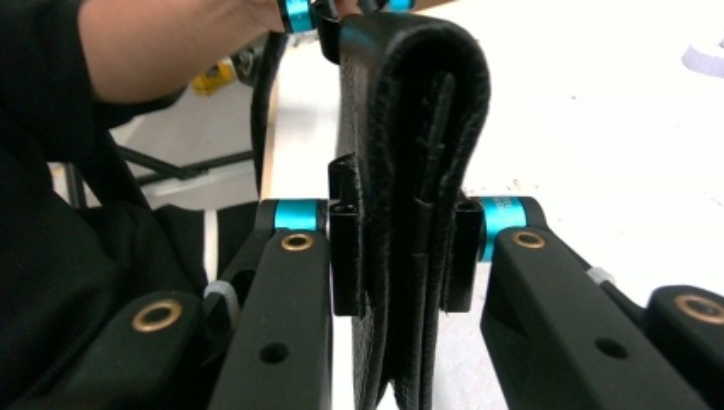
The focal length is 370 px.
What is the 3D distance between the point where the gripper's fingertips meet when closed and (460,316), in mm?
97

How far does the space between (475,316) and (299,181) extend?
17.5 centimetres

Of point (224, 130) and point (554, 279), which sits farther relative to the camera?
point (224, 130)

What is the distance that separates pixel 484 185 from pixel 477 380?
0.13m

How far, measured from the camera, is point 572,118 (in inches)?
11.06

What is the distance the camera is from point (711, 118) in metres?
0.25

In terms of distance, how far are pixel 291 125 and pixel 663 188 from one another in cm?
30.4

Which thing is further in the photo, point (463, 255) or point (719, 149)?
point (719, 149)

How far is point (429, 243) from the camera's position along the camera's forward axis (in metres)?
0.08

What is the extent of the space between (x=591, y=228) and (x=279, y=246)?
194 mm

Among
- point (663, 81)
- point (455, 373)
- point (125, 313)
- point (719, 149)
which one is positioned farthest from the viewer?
point (663, 81)

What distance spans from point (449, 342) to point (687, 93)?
267 mm

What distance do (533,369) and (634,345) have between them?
0.052ft

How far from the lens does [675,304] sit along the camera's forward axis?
2.36 inches

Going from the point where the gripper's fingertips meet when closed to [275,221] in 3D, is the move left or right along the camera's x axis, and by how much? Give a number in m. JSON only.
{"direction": "left", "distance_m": 0.030}

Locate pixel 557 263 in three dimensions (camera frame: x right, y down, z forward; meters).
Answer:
(0.037, 0.011, 0.070)

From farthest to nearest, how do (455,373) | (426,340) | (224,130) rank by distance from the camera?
1. (224,130)
2. (455,373)
3. (426,340)

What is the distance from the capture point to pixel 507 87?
0.34 metres

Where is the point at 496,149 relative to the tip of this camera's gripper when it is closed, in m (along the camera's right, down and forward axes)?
(0.091, -0.047, 0.162)

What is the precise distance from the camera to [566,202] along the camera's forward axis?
222 millimetres

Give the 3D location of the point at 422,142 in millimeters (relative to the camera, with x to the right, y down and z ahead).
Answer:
(11, -11, 67)

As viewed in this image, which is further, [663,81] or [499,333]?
[663,81]

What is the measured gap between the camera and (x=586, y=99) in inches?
11.63

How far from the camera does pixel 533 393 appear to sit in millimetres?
62

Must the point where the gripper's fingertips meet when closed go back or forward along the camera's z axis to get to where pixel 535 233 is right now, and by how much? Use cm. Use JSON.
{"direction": "back", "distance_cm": 3.3}

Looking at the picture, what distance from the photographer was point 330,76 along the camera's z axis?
1.466 feet

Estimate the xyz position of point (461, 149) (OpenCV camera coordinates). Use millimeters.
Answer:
(18, -10, 67)
